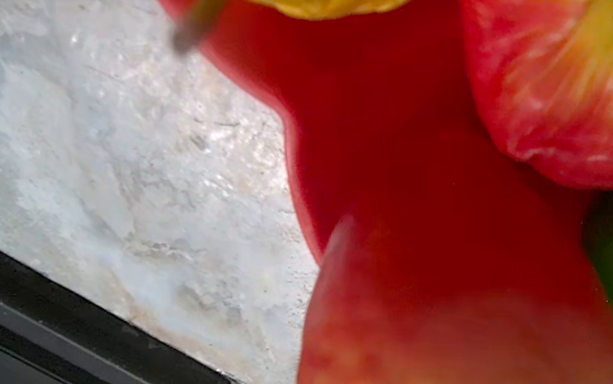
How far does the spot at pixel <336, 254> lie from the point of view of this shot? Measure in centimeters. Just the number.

10

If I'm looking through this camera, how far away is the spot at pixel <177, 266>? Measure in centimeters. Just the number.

19

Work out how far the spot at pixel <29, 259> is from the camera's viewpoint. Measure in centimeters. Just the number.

21

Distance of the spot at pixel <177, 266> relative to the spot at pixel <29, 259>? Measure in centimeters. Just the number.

5

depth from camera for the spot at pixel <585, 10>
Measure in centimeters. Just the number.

8

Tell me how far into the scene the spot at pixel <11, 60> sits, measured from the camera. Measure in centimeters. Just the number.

18

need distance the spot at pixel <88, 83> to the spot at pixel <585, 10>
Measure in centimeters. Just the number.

14

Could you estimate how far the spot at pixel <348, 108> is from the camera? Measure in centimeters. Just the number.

12

